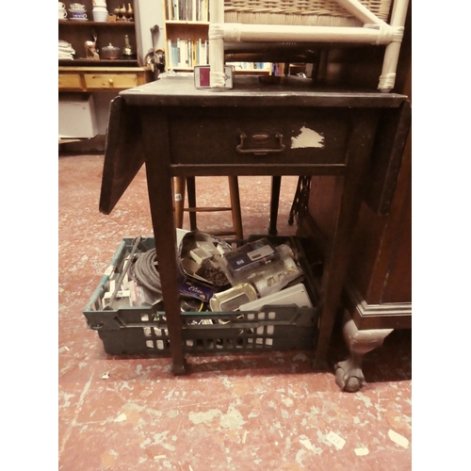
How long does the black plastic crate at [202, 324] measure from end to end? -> about 59.4 centimetres
